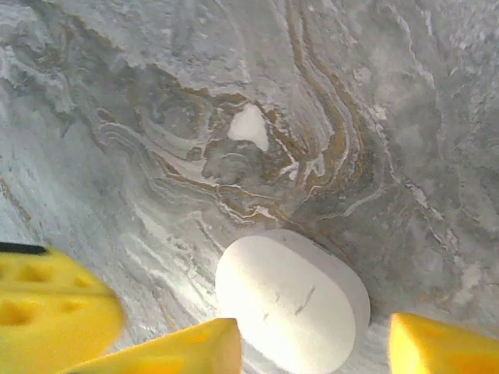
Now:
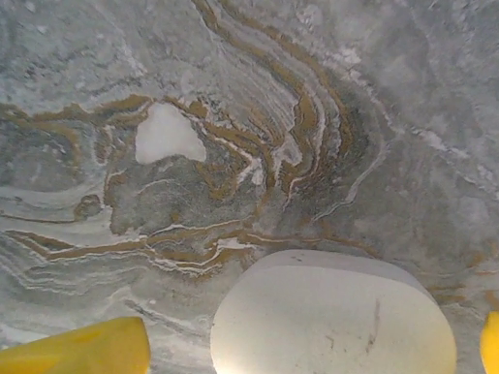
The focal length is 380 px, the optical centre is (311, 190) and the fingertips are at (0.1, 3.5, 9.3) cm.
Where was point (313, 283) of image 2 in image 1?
[281, 259]
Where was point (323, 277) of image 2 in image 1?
[288, 257]
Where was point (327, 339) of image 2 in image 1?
[275, 294]
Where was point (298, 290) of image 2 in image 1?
[272, 259]
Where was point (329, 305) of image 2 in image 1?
[284, 276]
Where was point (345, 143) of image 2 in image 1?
[356, 174]
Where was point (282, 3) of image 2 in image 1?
[346, 60]
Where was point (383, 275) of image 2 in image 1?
[327, 273]
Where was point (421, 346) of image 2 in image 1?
[330, 328]
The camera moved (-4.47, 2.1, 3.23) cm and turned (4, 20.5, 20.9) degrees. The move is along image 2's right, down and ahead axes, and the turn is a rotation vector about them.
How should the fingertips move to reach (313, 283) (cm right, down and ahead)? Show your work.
Same point in image 1: (281, 259)
Lens distortion: small
With the camera's turn undone = (281, 259) rotated by (-4, -20.5, -20.9) degrees = (171, 327)
Shift in x = 171 - 313 = -142 px
Pixels from centre = 171 - 311 = -140 px
Depth = (focal length · move right - pixels from centre · move ahead) / shift = (380 · (-4.47) - (-140) · 3.23) / (-142) = (-1698.6 - (-452.2)) / (-142) = -1246.4 / (-142) = 8.8 cm
Right of the camera = (x - centre x) · depth / focal length = (313 - 311) · 8.8 / 380 = 0.0 cm
Down from the camera = (y - centre y) · depth / focal length = (283 - 190) · 8.8 / 380 = 2.2 cm
Offset = (right, down, depth) - fingertips = (0.0, 2.2, 8.8) - (0.1, 3.5, 9.3) = (-0.1, -1.3, -0.5) cm
Would the fingertips close on that exact spot? maybe
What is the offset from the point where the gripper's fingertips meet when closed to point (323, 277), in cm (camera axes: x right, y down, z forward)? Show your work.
Same point in image 1: (288, 257)
Lens distortion: small
With the camera's turn undone = (288, 257) rotated by (-4, -20.5, -20.9) degrees = (178, 321)
Shift in x = 178 - 323 = -145 px
Pixels from centre = 178 - 311 = -133 px
Depth = (focal length · move right - pixels from centre · move ahead) / shift = (380 · (-4.47) - (-133) · 3.23) / (-145) = (-1698.6 - (-429.59)) / (-145) = -1269.01 / (-145) = 8.8 cm
Right of the camera = (x - centre x) · depth / focal length = (323 - 311) · 8.8 / 380 = 0.3 cm
Down from the camera = (y - centre y) · depth / focal length = (277 - 190) · 8.8 / 380 = 2.0 cm
Offset = (right, down, depth) - fingertips = (0.3, 2.0, 8.8) - (0.1, 3.5, 9.3) = (0.2, -1.5, -0.5) cm
Would the fingertips close on that exact spot? maybe
